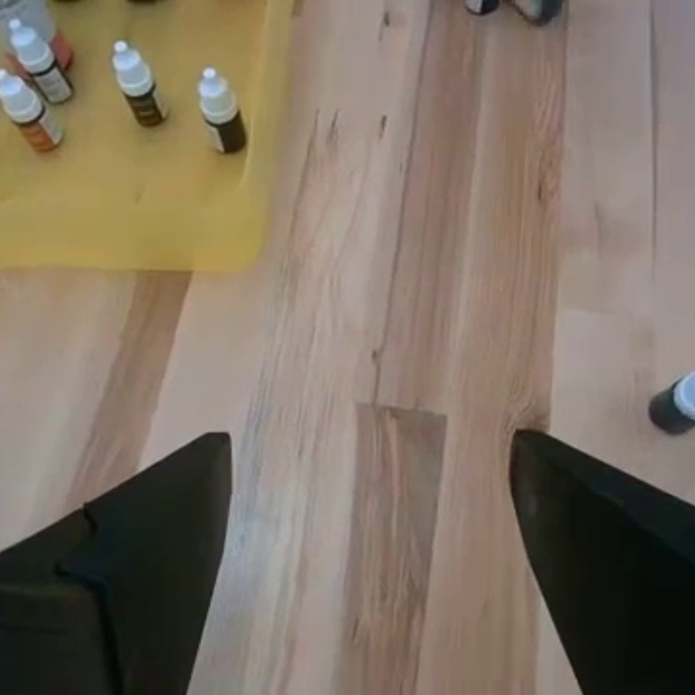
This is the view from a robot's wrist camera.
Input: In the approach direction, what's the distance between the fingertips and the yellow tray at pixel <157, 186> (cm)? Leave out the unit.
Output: 24.6
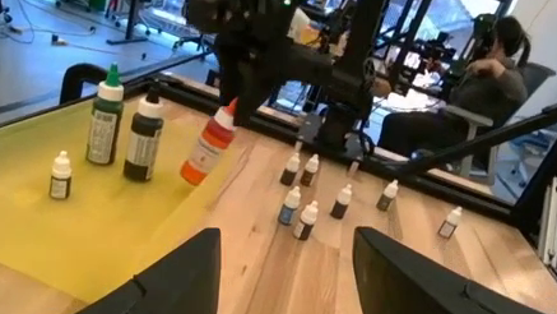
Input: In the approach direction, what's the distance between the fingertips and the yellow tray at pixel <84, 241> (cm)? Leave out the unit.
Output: 15.9
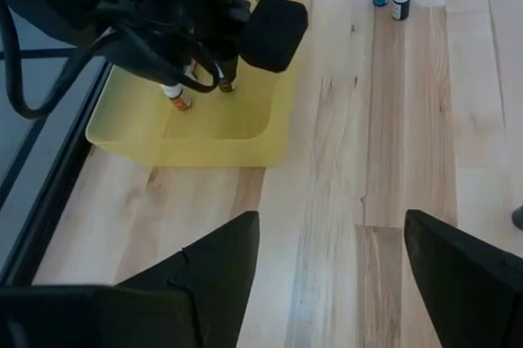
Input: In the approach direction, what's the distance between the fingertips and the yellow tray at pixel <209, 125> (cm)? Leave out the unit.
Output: 26.2
